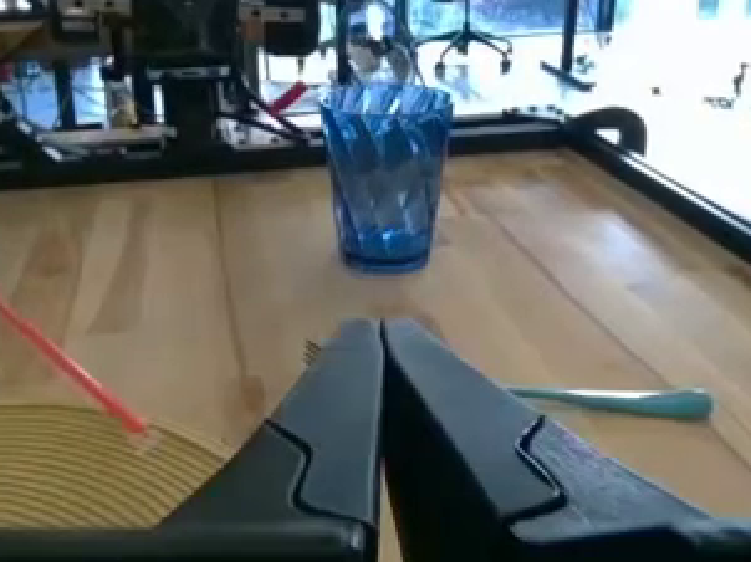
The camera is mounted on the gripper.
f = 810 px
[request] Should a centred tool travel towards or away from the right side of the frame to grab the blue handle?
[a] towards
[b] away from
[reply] a
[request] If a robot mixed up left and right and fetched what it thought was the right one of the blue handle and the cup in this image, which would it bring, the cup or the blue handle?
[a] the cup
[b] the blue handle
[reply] a
